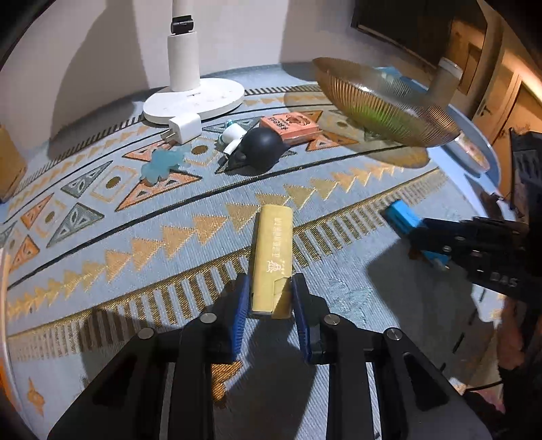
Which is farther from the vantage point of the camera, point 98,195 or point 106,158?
point 106,158

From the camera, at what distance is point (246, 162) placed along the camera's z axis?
0.169 meters

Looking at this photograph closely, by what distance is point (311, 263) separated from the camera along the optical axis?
13.9cm

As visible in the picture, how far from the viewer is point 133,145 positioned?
198 millimetres

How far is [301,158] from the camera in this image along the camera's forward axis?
0.201 meters

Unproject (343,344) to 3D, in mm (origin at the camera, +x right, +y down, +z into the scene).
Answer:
(26, 41, 61)

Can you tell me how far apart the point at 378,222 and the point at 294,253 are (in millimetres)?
84

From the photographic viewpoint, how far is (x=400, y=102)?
0.319 meters

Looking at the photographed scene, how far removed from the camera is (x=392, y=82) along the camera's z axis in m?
0.306

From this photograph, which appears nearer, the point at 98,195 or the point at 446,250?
the point at 446,250

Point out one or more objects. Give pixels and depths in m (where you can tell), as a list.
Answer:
- patterned blue cloth (102, 244): 0.129 m
- white charger plug (183, 130): 0.187 m
- amber ribbed glass bowl (383, 105)
- orange box (290, 127): 0.199 m
- blue box (401, 217): 0.155 m
- slim yellow box (273, 257): 0.127 m

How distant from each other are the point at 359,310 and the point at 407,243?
0.082 m

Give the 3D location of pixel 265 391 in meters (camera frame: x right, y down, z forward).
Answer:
(-0.002, 0.095, 0.091)

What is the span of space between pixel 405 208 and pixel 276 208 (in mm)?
119

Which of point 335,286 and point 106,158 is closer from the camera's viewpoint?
point 335,286

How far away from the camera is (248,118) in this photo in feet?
0.784

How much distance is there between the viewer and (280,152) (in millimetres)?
177

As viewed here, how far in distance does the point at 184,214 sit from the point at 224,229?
3.6 cm
